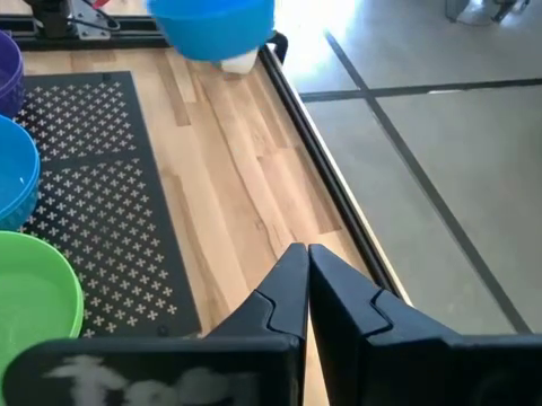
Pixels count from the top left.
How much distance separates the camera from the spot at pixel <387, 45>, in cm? 257.7 cm
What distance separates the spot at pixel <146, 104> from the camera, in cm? 62.7 cm
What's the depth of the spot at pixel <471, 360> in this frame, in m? 0.036 m
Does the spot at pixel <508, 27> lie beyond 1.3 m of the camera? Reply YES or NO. YES
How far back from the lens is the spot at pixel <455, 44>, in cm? 280.8 cm
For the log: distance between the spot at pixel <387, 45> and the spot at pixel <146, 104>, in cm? 240.5 cm
